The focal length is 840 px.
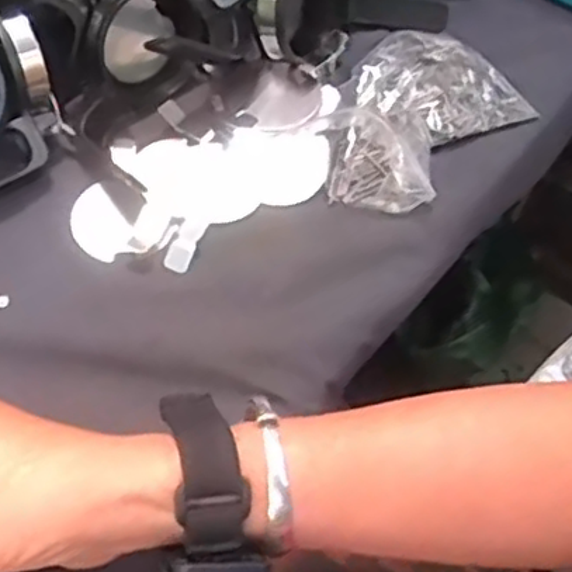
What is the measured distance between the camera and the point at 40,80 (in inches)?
18.09

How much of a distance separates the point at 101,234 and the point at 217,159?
0.08 m

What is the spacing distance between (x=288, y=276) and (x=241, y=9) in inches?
6.86

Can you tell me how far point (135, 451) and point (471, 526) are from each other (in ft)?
0.43

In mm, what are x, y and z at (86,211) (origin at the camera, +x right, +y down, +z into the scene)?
(-113, -42, 474)

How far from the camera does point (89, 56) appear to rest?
0.48 metres

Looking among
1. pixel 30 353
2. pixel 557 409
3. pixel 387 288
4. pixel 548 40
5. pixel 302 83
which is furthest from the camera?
pixel 548 40

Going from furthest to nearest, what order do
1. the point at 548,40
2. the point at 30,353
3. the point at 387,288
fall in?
the point at 548,40 → the point at 387,288 → the point at 30,353

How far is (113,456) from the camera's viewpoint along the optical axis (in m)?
0.31

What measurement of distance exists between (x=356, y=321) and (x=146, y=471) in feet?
0.56

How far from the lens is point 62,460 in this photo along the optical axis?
12.05 inches

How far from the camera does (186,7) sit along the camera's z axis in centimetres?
49.6

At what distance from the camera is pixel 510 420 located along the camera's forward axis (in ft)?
1.09

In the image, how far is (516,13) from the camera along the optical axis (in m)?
0.60

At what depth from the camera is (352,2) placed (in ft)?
1.85

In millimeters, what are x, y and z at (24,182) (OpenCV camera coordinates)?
(-150, -60, 480)

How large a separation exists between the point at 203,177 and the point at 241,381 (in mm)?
127

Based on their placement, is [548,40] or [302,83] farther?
[548,40]

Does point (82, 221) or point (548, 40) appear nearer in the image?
point (82, 221)

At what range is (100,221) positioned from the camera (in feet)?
1.54

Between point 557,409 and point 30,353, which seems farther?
point 30,353

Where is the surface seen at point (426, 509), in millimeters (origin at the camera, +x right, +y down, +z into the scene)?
(53, 84, 325)

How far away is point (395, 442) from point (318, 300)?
13.8 cm
